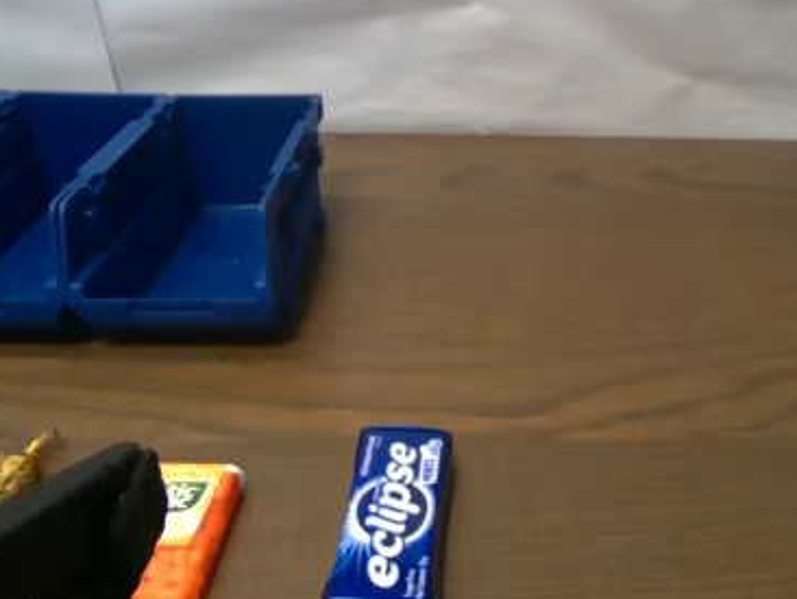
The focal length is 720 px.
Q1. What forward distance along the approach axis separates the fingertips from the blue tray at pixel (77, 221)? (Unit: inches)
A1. 8.9 inches.

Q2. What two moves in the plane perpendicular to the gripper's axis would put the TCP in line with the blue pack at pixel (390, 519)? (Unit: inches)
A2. Left by 1.7 inches; down by 5.7 inches.

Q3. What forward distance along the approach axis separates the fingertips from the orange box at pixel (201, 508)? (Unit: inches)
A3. 4.4 inches.

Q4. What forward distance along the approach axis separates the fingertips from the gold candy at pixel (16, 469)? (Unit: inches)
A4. 5.1 inches.

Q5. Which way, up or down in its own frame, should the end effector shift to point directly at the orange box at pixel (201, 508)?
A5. Down.

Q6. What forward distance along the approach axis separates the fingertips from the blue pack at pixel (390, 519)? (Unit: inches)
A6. 4.1 inches.

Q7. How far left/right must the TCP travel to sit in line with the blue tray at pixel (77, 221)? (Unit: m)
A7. Left by 0.212 meters.

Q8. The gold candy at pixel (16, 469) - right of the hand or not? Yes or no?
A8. No.

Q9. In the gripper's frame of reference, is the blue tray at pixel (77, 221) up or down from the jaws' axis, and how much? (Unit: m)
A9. Down by 0.087 meters.

